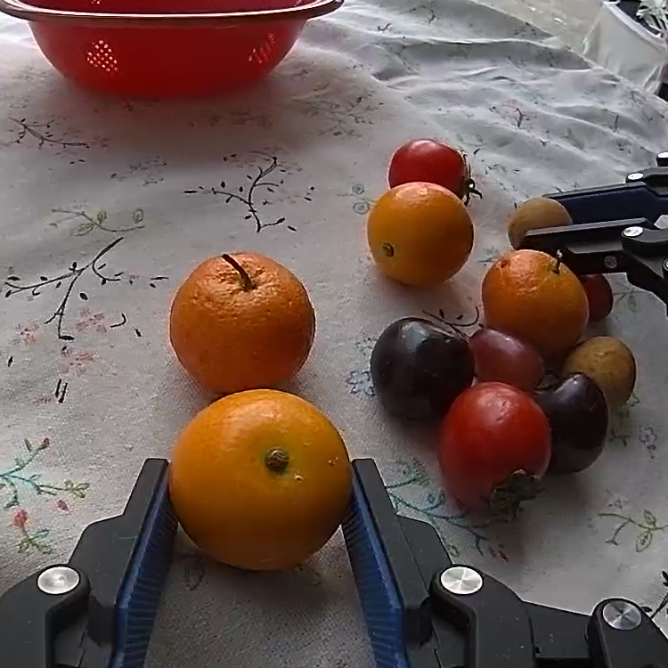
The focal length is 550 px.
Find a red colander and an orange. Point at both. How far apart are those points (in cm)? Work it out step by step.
Red colander: pixel (157, 20), depth: about 22.8 cm
Orange: pixel (261, 475), depth: about 10.8 cm
Difference across the image: about 18.5 cm
Depth difference = 22.8 - 10.8 = 12.0 cm
Distance = sqrt(difference across the image^2 + depth difference^2) = sqrt(18.5^2 + 12.0^2) = 22.1 cm
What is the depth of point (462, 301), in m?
0.22
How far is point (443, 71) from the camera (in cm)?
39.6
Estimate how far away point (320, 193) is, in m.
0.25
